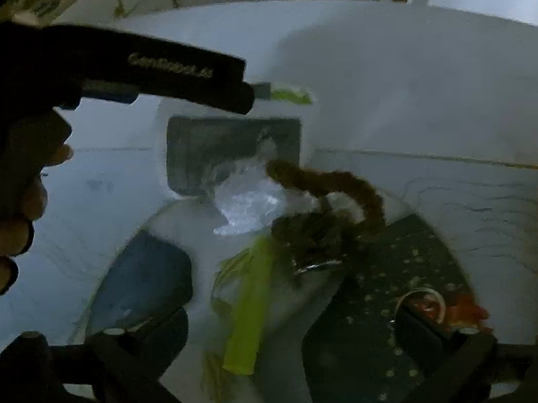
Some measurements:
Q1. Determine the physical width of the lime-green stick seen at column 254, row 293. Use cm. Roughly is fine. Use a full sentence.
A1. The real width of the lime-green stick seen at column 254, row 293 is roughly 2 centimeters.

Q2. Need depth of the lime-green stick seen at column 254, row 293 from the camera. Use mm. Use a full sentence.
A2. From the viewpoint of this photo, the lime-green stick seen at column 254, row 293 is 222 millimeters away.

